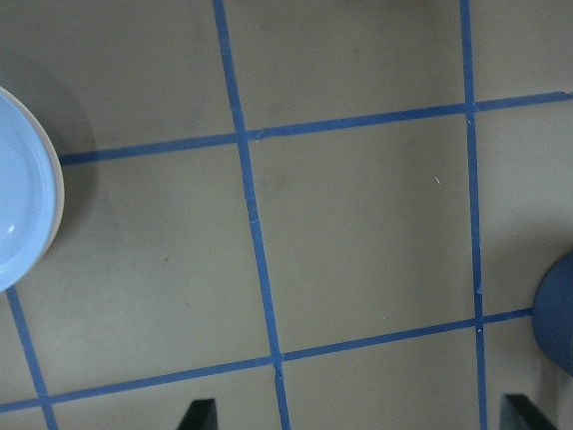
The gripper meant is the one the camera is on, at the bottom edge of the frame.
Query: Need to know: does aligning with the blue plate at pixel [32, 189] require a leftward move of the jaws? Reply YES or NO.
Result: YES.
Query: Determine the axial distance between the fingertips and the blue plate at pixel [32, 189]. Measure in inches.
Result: 11.1 inches.
